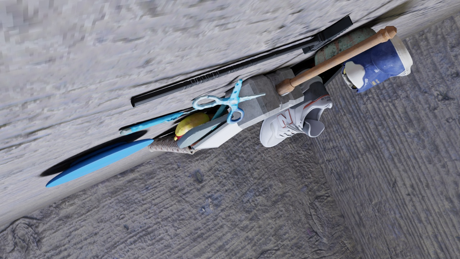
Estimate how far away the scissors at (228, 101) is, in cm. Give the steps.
Edge pixels: (192, 104), (265, 94)
True span parallel to the image plane ≈ 13.5 cm
Span in pixels = √((265 - 192)² + (104 - 94)²) = 74 px
Focal length ≈ 330 px
Depth = focal length × true span / span in pixels = 330 × 13.5 / 74 = 60.2 cm
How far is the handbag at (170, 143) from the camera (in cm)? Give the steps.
Edge pixels: (148, 147), (197, 150)
True span parallel to the image plane ≈ 14.2 cm
Span in pixels = √((197 - 148)² + (150 - 147)²) = 49 px
Depth = focal length × true span / span in pixels = 330 × 14.2 / 49 = 95.6 cm
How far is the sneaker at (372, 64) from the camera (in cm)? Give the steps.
Edge pixels: (345, 82), (408, 51)
True span parallel to the image plane ≈ 15.2 cm
Span in pixels = √((408 - 345)² + (82 - 51)²) = 70 px
Depth = focal length × true span / span in pixels = 330 × 15.2 / 70 = 71.7 cm
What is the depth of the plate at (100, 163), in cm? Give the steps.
Edge pixels: (45, 185), (152, 139)
True span parallel to the image plane ≈ 24.2 cm
Span in pixels = √((152 - 45)² + (185 - 139)²) = 116 px
Depth = focal length × true span / span in pixels = 330 × 24.2 / 116 = 68.8 cm
